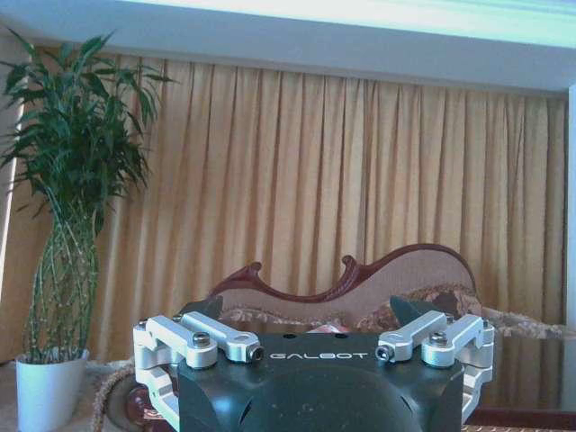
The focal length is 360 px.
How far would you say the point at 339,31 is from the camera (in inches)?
80.19

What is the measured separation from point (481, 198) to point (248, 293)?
2007mm

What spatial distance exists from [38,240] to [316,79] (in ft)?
7.83

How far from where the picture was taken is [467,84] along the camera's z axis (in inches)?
108.16

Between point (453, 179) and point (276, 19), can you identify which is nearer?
point (276, 19)

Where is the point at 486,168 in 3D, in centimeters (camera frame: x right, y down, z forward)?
(158.8, -41.3, 283.8)

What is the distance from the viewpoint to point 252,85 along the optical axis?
2721 mm

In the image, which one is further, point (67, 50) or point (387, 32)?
point (387, 32)

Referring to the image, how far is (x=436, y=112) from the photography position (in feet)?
9.31

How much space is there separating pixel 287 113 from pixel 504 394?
2441 millimetres

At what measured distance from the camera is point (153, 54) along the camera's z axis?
2.62 m

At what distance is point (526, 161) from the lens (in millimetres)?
2872

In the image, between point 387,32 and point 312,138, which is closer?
point 387,32

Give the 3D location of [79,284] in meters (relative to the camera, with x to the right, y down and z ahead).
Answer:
(-1.196, 0.371, 2.011)

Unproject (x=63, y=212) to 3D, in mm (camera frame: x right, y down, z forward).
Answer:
(-1204, -38, 1878)

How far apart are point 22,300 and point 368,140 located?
2.81 m

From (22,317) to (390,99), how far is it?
314.1 centimetres

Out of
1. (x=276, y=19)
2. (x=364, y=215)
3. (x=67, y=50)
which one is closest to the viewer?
(x=67, y=50)

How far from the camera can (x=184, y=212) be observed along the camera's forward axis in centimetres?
262.7

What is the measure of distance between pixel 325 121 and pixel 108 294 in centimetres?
204.2

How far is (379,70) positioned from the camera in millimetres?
2518

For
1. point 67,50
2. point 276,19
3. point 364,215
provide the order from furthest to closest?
point 364,215 → point 276,19 → point 67,50

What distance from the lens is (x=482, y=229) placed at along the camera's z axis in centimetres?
278.8
